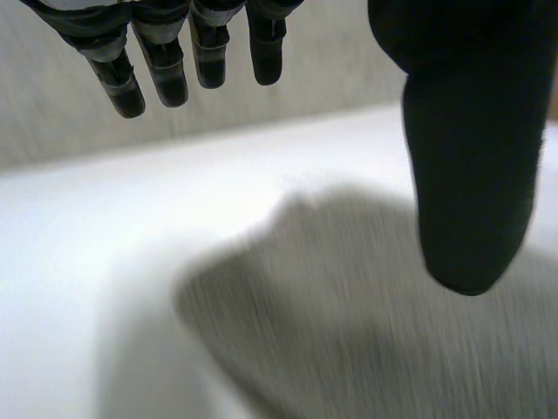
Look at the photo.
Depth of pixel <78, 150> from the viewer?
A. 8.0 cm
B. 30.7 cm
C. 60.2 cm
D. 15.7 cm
C.
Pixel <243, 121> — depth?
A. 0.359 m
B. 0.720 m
B.
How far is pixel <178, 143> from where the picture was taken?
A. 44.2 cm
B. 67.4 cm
B.
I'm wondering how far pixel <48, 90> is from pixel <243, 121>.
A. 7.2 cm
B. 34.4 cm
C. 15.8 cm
B.
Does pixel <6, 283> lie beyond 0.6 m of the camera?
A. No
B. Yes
A.
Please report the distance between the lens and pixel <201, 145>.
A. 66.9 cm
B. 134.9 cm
A.
